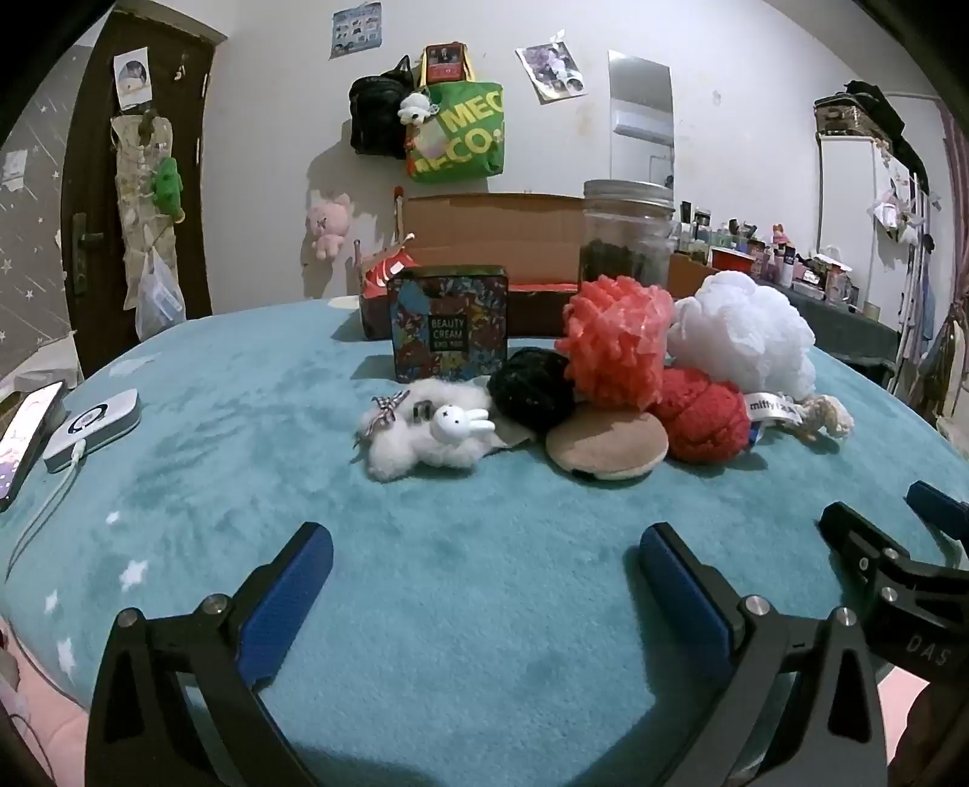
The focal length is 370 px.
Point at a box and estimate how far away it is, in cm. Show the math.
Position in the image: (449, 312)
Endpoints: (390, 325), (506, 321)
Apparent size = √((506 - 390)² + (325 - 321)²) = 116 px
Actual size ≈ 6.7 cm
Depth = focal length × actual size / apparent size = 370 × 6.7 / 116 = 21.4 cm
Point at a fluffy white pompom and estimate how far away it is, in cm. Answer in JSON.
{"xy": [738, 332], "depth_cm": 14.1}
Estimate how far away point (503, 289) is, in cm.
19.3
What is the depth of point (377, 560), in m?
0.106
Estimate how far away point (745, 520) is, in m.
0.116
